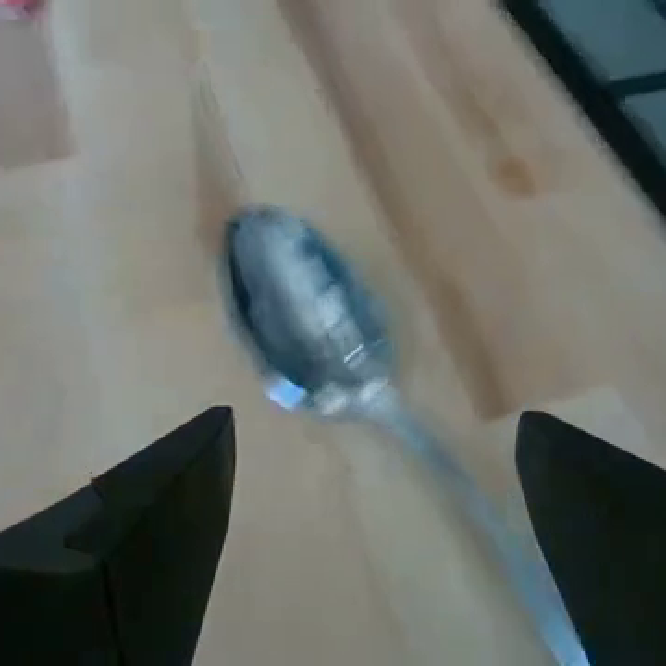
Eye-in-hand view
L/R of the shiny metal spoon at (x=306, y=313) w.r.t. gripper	Left.
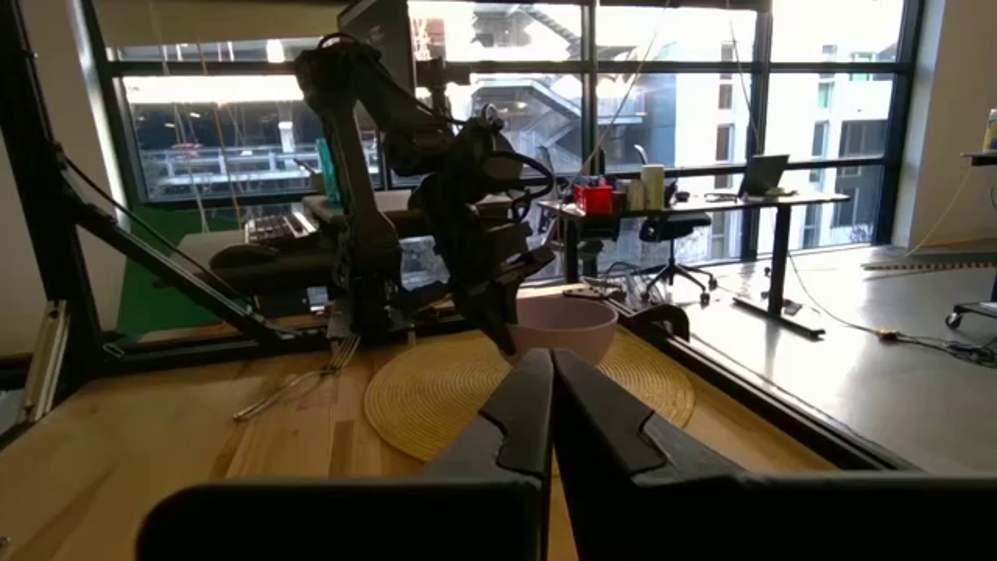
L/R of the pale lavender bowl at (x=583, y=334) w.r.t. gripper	Right.
